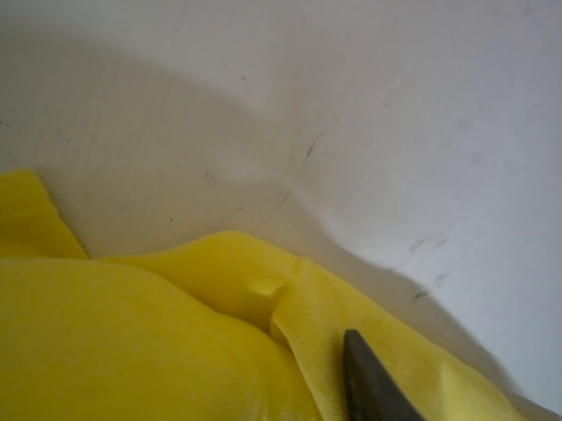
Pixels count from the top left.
Does the camera see pixel <551, 334> from a shorter distance than pixel <201, 194>? Answer: Nope
Does the camera see pixel <171, 79> from a shorter distance than pixel <345, 262>? Answer: Yep
Find the depth of pixel <125, 57>. Reply in plain English. Answer: Maybe 3 inches.
Find the distance between pixel <551, 334> and pixel <364, 178>. Reply in plain English. Answer: approx 6 inches
Distance of pixel <364, 178> from the lens? Reply in plain English. Answer: That's 4 inches.
From this vantage point, how far off is pixel <178, 200>? Reply in plain English. Answer: It's about 4 inches away.
Pixel <171, 79> to pixel <178, 200>, how far? Reply in plain English. Answer: Around 2 inches, point to point.
